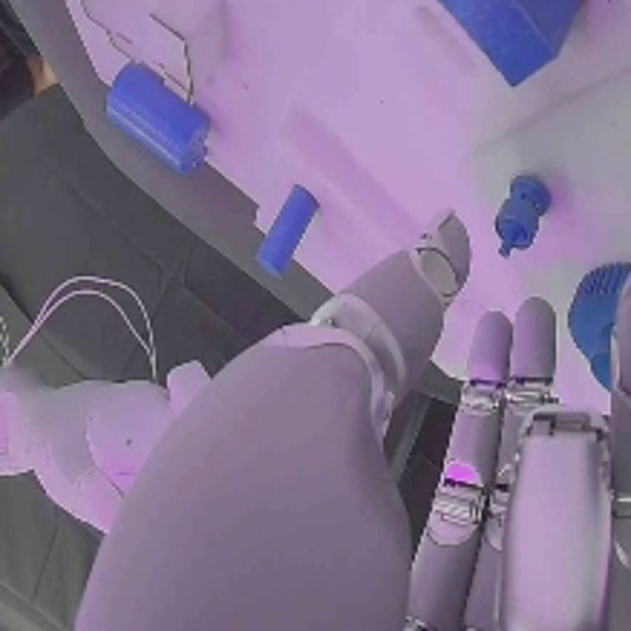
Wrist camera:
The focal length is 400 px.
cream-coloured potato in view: No
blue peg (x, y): (522, 211)
